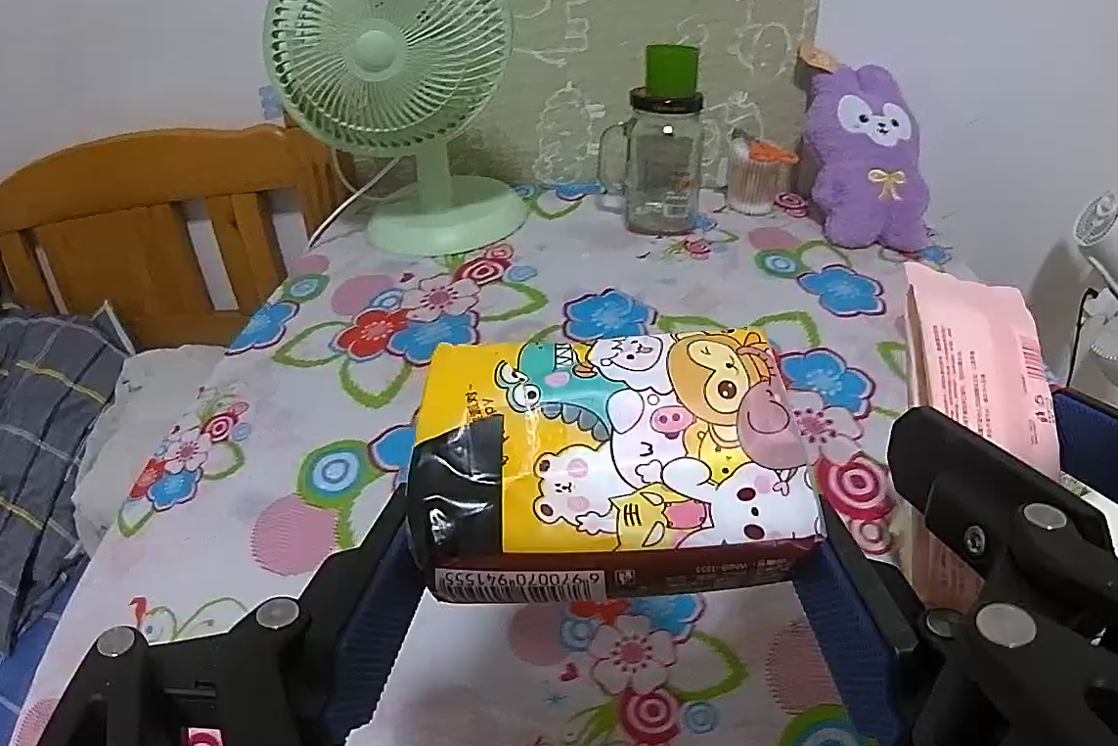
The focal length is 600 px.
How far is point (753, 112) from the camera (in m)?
0.667
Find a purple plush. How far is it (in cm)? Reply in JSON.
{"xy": [860, 132], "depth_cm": 57.4}
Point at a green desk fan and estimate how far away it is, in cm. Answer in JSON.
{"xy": [387, 26], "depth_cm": 39.9}
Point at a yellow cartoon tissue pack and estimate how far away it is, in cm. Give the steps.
Position in the image: (610, 468)
Edges: (407, 479), (806, 457)
Span in pixels = sqrt((806 - 407)^2 + (479 - 457)^2) = 400 px
Actual span ≈ 7.3 cm
Distance from the camera = focal length * actual span / span in pixels = 600 * 7.3 / 400 = 10.9 cm
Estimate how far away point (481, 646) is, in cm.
25.5
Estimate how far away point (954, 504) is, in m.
0.084
